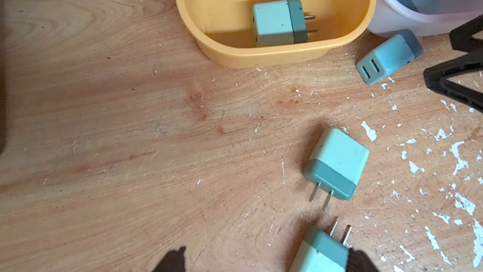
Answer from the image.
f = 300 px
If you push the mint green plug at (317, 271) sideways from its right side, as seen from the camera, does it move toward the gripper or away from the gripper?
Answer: toward the gripper
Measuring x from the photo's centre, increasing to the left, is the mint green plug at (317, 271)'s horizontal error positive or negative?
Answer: negative
